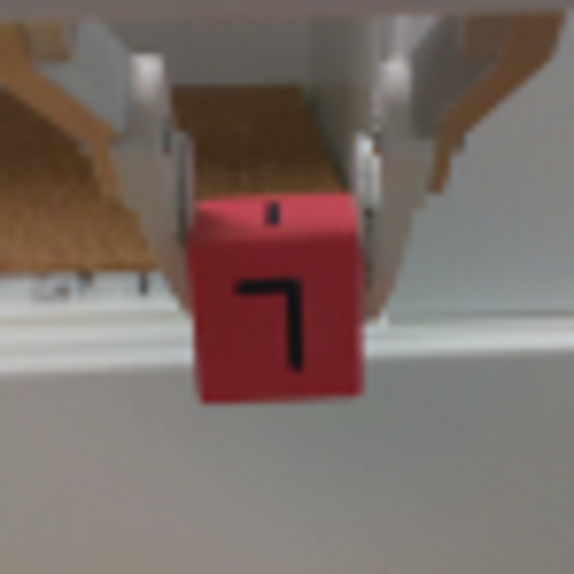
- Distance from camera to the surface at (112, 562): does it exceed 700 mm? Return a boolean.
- false
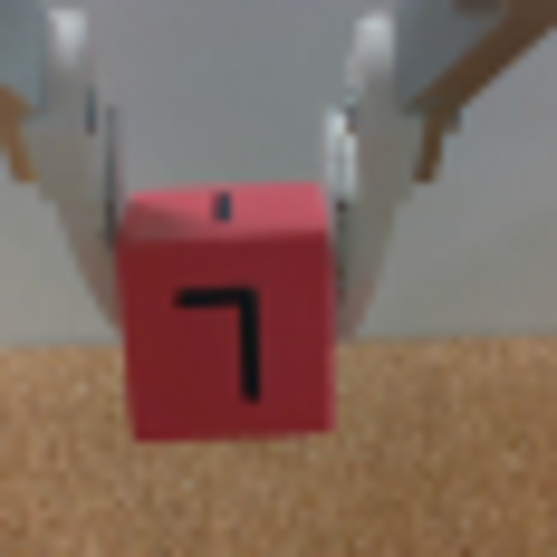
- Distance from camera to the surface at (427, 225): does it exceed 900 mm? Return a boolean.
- false
